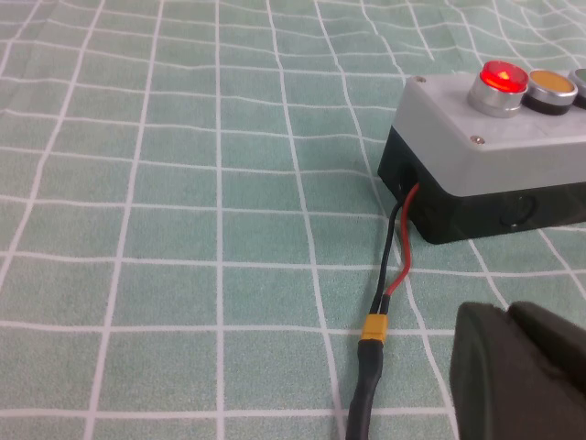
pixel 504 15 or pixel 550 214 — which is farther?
pixel 504 15

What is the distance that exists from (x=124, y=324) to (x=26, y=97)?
0.22m

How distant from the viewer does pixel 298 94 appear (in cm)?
44.1

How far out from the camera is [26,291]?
268 mm

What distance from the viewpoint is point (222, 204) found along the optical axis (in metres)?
0.33

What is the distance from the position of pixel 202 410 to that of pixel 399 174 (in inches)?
7.33

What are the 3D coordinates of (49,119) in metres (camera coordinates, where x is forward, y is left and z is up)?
(0.377, 0.164, 0.071)

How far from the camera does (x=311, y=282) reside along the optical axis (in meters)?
0.29

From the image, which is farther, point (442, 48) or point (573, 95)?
point (442, 48)

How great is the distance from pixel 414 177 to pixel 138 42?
0.920 ft

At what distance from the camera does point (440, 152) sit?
300 mm

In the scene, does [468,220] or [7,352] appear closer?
[7,352]

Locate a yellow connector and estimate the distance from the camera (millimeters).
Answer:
(374, 327), 264 millimeters

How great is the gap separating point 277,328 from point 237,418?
0.162 feet

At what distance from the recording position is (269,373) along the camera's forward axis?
24.8 cm

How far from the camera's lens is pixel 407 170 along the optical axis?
1.097ft

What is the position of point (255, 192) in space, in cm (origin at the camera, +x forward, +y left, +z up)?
(34.4, 2.4, 2.1)

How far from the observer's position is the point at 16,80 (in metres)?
0.41

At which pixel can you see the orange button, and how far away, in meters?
(550, 83), 0.310 meters
